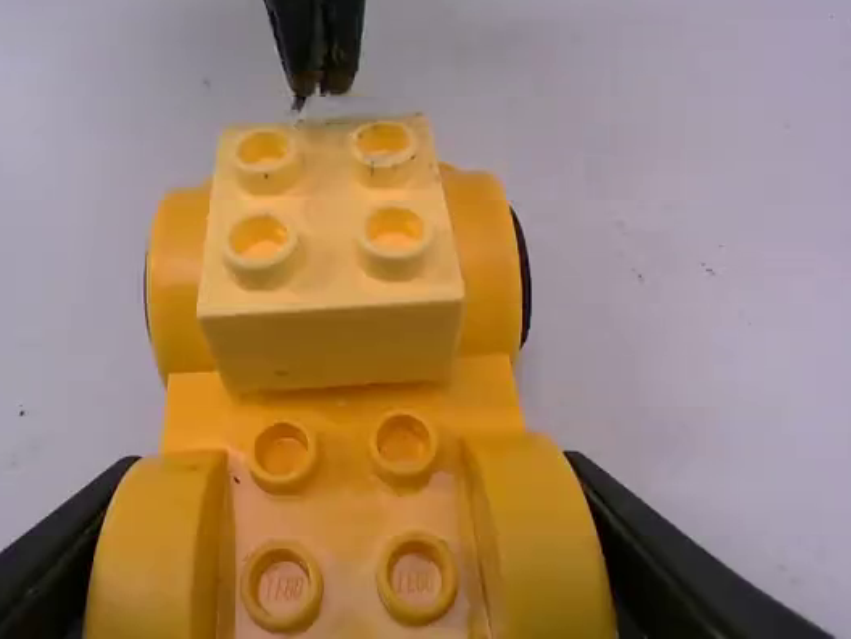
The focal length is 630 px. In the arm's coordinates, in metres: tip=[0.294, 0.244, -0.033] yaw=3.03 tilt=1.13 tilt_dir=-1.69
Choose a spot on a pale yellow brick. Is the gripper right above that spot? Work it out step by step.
Pale yellow brick: at (326, 223)
Going straight down, the gripper lands at: (357, 491)
Offset right in the picture ≈ -0.004 m
Offset up in the picture ≈ 0.025 m
Picture right, in the arm's axes = (cos(yaw), sin(yaw)) = (cos(3.03), sin(3.03)) = (-0.994, 0.111)
Picture up, in the arm's axes = (-sin(yaw), cos(yaw)) = (-0.111, -0.994)
Move = offset right × picture right + offset up × picture up = -0.004 × (-0.994, 0.111) + 0.025 × (-0.111, -0.994) = (0.001, -0.025) m
Goal = tip + move = (0.294, 0.244) + (0.001, -0.025) = (0.295, 0.219) m
Length of the move = √(0.001² + (-0.025)²) = 0.025 m
Lined up (within 0.02 m)? 0.025 ≥ 0.02, so no
